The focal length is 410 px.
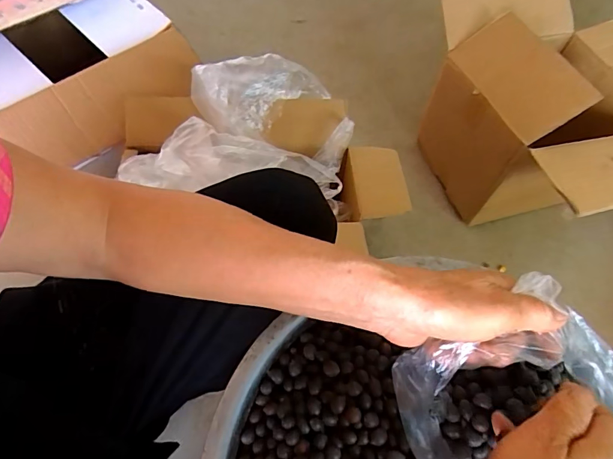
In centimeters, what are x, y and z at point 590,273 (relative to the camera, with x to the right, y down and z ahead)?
(55.9, 8.5, 79.7)

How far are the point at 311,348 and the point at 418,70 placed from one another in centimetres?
85.0

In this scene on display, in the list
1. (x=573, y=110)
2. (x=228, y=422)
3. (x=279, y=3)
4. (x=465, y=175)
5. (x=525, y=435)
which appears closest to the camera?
(x=525, y=435)

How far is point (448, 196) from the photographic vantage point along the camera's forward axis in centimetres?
81.4

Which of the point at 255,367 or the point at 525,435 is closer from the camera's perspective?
the point at 525,435

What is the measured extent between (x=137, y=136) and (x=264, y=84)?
0.244 m

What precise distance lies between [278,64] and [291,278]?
485mm

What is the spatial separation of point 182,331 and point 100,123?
51.0cm

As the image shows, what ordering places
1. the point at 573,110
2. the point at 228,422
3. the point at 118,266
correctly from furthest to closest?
the point at 573,110
the point at 228,422
the point at 118,266

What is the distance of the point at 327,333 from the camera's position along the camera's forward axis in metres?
0.421

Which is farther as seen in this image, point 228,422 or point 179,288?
point 228,422

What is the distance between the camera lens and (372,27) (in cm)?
117.3

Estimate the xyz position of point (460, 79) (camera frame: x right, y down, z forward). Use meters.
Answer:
(0.267, -0.260, 0.685)

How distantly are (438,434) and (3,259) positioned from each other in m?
0.340

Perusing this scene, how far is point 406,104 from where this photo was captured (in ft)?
3.105

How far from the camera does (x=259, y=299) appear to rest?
0.965 feet

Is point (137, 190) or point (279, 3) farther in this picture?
point (279, 3)

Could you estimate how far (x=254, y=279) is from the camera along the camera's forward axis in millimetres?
285

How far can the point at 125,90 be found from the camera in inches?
28.39

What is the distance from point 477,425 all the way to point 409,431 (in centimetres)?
5.9

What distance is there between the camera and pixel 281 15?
111.5cm

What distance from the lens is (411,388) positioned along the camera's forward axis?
0.336 m

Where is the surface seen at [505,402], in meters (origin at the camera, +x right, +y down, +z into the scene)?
(0.160, 0.138, 0.332)
